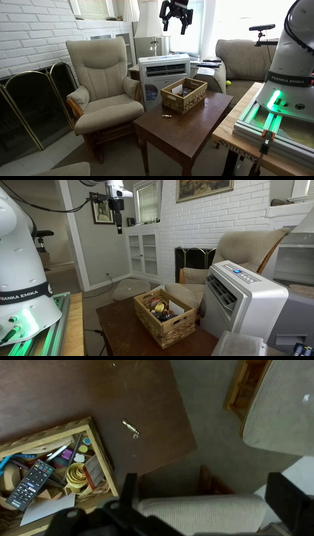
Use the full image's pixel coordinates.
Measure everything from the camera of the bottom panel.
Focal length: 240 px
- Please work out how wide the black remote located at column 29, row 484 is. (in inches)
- Around 2.0 in, I'd say.
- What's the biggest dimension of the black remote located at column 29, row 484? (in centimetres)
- About 13.6 cm.
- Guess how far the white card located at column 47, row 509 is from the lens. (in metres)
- The camera is 0.595 m from the white card located at column 47, row 509.
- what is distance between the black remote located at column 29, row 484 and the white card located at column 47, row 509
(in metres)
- Just about 0.078 m.
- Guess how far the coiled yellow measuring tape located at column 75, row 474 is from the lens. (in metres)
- 0.617 m, roughly.
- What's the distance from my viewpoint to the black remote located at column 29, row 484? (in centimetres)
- 59.7 cm or so.
